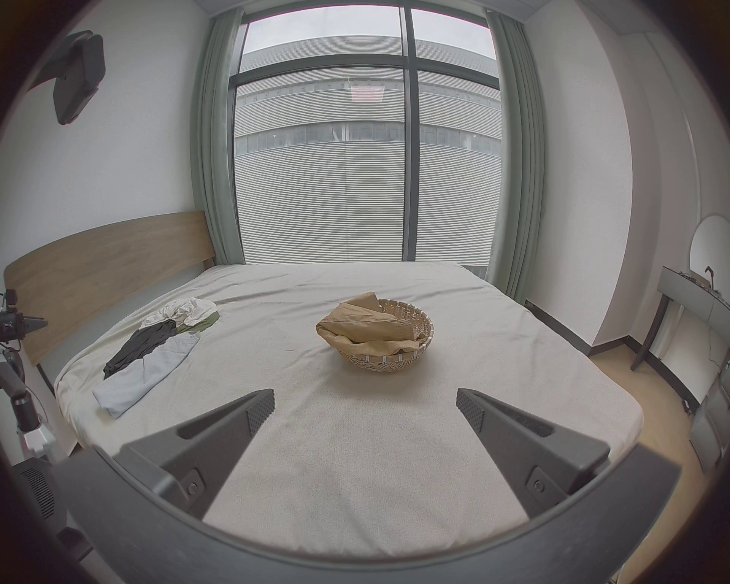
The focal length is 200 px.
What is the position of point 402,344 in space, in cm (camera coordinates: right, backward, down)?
(8.1, -40.4, 10.9)

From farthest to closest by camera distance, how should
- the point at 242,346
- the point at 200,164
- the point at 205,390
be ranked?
the point at 200,164 > the point at 242,346 > the point at 205,390

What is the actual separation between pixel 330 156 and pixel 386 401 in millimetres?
1562

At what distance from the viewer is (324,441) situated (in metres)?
0.30

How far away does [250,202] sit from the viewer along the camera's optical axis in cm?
136.4

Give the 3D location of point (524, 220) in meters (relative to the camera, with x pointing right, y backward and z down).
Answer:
(1.230, -1.198, -0.555)

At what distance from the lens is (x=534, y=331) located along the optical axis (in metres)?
0.57

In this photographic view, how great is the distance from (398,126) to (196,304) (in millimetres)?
1700

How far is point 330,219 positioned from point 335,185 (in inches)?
10.48

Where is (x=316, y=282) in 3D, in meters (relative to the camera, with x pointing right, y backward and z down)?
(-0.252, -1.032, -0.056)

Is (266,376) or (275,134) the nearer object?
(266,376)

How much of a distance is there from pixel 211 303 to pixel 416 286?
96.1 centimetres

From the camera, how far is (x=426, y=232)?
141.3 centimetres

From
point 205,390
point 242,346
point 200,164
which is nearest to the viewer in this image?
point 205,390

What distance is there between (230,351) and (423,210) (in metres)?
1.42

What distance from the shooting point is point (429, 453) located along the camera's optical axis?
267 mm

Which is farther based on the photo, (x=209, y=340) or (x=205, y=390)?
(x=209, y=340)

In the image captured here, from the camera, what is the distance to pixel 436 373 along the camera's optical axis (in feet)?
1.45

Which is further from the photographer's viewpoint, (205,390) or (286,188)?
(286,188)

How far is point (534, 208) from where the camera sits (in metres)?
1.17

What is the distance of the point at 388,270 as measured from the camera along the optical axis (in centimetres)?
121.9

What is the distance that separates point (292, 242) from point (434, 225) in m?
1.11

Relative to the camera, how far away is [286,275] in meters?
1.15
